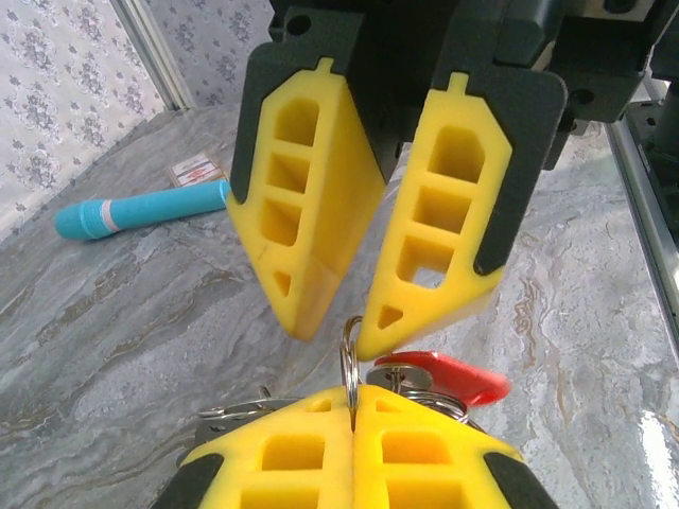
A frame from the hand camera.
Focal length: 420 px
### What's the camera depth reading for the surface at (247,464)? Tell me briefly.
The surface at (247,464) appears at a camera distance of 0.062 m.

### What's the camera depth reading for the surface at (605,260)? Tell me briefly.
The surface at (605,260) appears at a camera distance of 0.310 m.

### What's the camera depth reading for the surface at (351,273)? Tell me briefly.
The surface at (351,273) appears at a camera distance of 0.360 m.

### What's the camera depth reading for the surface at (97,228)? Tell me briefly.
The surface at (97,228) appears at a camera distance of 0.471 m.

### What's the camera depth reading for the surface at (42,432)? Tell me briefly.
The surface at (42,432) appears at a camera distance of 0.312 m.

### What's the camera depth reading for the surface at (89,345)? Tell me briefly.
The surface at (89,345) appears at a camera distance of 0.368 m.

